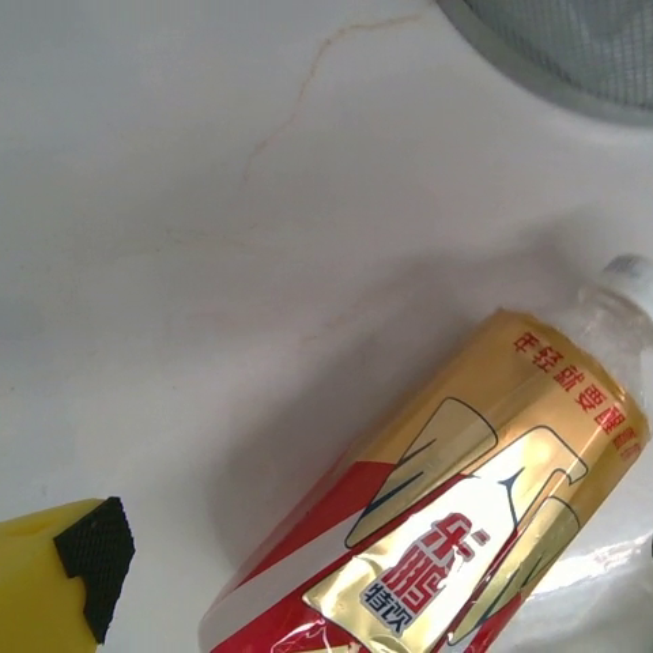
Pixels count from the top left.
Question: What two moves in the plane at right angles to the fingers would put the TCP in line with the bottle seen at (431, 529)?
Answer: 1.2 centimeters right, 4.2 centimeters down.

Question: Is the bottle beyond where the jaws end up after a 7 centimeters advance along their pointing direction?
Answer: No.

